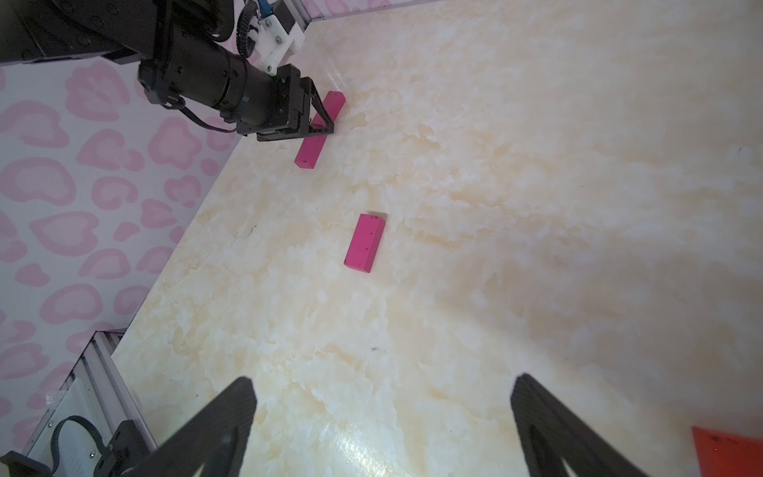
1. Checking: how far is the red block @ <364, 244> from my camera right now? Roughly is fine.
~30 cm
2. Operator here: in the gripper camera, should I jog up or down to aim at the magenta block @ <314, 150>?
up
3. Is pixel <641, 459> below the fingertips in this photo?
yes
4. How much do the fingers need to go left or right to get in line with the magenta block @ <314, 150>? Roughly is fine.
10 cm to the left
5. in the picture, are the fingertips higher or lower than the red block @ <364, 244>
lower
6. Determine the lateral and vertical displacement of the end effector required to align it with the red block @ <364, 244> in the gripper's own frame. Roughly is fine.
2 cm to the left / 5 cm down
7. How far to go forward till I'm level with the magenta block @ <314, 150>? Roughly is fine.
~35 cm
